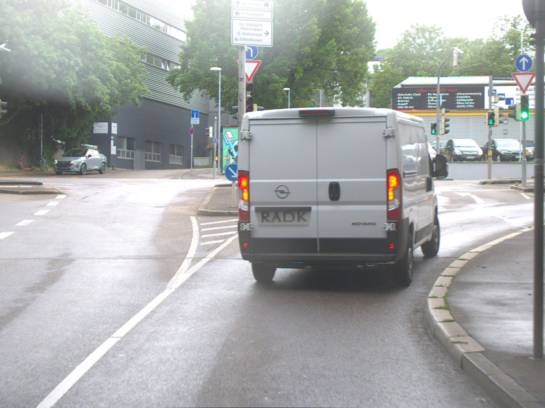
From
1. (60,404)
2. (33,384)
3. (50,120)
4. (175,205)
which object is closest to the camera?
(60,404)

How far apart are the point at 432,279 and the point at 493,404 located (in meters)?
7.39

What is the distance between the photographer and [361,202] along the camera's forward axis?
44.5ft

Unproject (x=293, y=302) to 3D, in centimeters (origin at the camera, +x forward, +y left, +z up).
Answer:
(1338, -24, -112)

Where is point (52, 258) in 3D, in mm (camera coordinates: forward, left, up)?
(17991, 3397, -832)

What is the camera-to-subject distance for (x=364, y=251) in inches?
533

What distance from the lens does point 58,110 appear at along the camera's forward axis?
77.0 meters

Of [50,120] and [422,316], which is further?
[50,120]

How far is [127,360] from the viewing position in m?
9.26

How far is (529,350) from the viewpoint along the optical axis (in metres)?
9.30

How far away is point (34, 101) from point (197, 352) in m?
62.4

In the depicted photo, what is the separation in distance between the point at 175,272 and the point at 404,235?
3.85 metres

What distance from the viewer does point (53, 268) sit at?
16.6 m

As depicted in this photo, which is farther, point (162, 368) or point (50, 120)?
point (50, 120)

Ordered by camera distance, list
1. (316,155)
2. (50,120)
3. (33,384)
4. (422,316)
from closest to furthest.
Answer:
(33,384)
(422,316)
(316,155)
(50,120)

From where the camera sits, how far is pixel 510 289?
13.3 metres

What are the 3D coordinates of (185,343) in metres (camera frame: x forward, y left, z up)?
(10.37, 0.77, -1.23)

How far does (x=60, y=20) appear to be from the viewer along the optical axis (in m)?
69.3

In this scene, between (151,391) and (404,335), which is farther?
(404,335)

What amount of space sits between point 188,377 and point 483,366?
2173 mm

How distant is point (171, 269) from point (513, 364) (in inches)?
328

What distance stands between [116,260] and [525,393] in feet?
34.7

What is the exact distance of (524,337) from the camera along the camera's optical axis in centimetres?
1013
